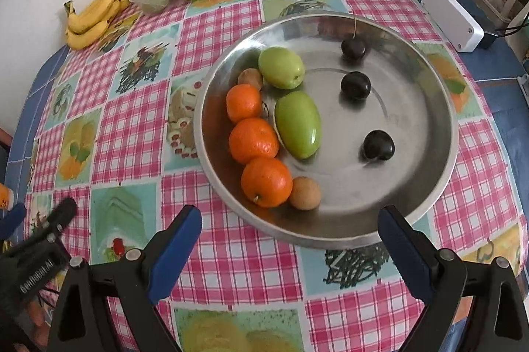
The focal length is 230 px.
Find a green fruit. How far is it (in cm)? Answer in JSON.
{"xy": [298, 123], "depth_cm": 16.8}
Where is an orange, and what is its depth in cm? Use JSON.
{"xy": [265, 181], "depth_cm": 14.5}
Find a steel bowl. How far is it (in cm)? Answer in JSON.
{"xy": [409, 103], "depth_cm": 19.8}
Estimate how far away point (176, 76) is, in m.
0.24
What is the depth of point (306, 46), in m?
0.23
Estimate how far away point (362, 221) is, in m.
0.15
